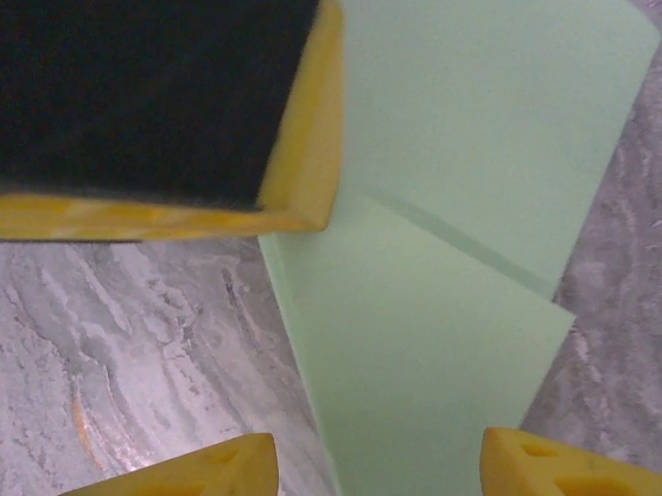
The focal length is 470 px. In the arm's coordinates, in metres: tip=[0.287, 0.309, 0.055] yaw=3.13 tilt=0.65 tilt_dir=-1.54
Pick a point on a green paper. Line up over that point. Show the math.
Green paper: at (425, 349)
Where the gripper would land: (384, 431)
Error right in the image: about 0.012 m
Error up in the image: about 0.023 m
Image right, in the arm's axes = (cos(yaw), sin(yaw)) = (cos(3.13), sin(3.13)) = (-1.000, 0.012)
Image up, in the arm's axes = (-sin(yaw), cos(yaw)) = (-0.012, -1.000)
Move = error right * image right + error up * image up = 0.012 * (-1.000, 0.012) + 0.023 * (-0.012, -1.000) = (-0.012, -0.023) m
Goal = tip + move = (0.287, 0.309) + (-0.012, -0.023) = (0.275, 0.286) m
Length of the move = sqrt((-0.012)^2 + (-0.023)^2) = 0.026 m
Lined up before the move (within 0.02 m)? 0.026 >= 0.02, so no
